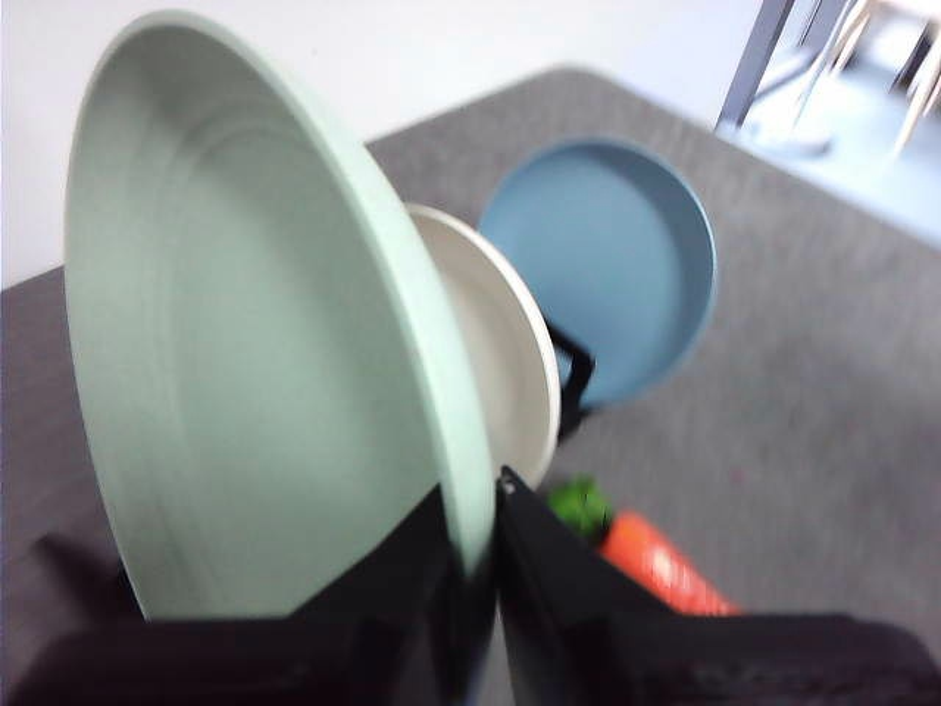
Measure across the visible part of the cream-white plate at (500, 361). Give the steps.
Actual size ≈ 14.5 cm
Edges: (462, 223), (545, 476)
Size in the image = √((545 − 462)² + (476 − 223)²) = 266 px
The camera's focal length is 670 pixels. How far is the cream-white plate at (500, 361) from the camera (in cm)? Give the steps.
Depth = focal length × actual size ÷ size in the image = 670 × 14.5 ÷ 266 = 36.5 cm
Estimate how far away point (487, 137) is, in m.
0.82
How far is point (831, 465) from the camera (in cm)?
53.8
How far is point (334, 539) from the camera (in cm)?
19.1
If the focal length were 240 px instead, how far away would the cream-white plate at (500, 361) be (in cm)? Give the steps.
Depth = focal length × actual size ÷ size in the image = 240 × 14.5 ÷ 266 = 13.1 cm
